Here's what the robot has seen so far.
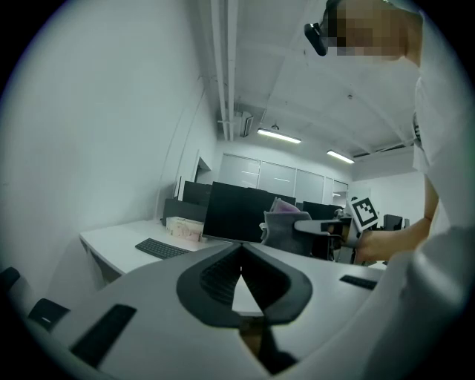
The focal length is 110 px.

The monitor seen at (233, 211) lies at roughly 0.6 m from the camera.
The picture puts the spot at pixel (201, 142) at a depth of 2.0 m.
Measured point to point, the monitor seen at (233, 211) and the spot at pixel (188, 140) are 1.5 m apart.
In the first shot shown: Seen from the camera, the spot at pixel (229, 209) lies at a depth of 0.6 m.
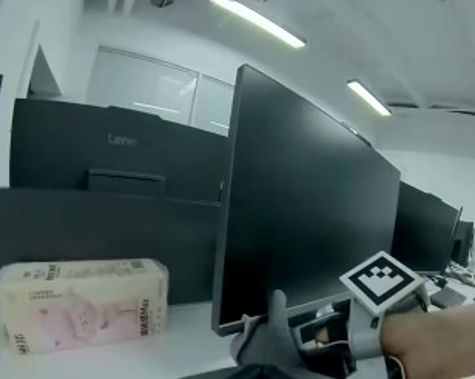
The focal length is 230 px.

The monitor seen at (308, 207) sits 0.3 m from the camera.
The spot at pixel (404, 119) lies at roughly 4.3 m from the camera.
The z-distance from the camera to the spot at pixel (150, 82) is 2.6 m.
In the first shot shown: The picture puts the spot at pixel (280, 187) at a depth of 3.3 m.
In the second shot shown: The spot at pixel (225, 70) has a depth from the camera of 3.0 m.
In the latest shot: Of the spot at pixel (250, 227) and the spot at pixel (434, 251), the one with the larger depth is the spot at pixel (434, 251).
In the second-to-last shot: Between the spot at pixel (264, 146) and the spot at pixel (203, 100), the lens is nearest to the spot at pixel (203, 100).
